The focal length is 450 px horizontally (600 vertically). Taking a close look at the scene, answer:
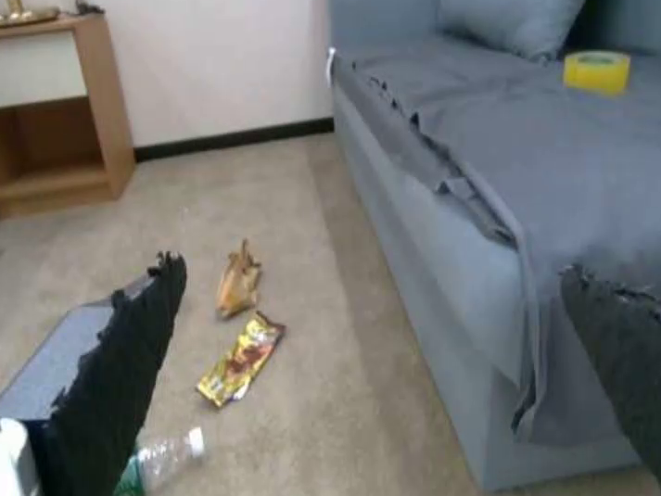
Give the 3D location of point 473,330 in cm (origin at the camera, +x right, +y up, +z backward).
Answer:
(17.7, -7.7, -55.2)

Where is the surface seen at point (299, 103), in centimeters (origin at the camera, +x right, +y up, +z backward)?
(-12.6, 44.8, -189.5)

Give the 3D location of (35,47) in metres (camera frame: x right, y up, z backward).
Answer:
(-0.894, 0.454, -1.384)

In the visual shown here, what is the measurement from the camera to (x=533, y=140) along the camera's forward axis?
698 millimetres

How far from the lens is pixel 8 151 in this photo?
1592 mm

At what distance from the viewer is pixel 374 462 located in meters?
0.69

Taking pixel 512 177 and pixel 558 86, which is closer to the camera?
pixel 512 177

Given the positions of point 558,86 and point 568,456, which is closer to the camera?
point 568,456

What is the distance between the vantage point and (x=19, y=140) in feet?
5.48

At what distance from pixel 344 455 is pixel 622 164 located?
0.51 metres

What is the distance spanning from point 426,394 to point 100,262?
94.3 centimetres

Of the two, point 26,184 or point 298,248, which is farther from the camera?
point 26,184

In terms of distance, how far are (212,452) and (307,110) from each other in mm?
1367

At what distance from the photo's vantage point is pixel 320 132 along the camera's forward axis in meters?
1.94

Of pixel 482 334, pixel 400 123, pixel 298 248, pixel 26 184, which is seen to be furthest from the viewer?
pixel 26 184

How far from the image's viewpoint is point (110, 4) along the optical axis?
5.531ft

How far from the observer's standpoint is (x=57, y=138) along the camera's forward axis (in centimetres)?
171.1

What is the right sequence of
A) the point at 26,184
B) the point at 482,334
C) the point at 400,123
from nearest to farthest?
the point at 482,334 < the point at 400,123 < the point at 26,184

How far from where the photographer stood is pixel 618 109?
797 millimetres

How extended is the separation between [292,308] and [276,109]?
1.03m

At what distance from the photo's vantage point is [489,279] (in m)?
0.51

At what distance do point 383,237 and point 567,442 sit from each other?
63.6cm

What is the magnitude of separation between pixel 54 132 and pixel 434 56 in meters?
1.40
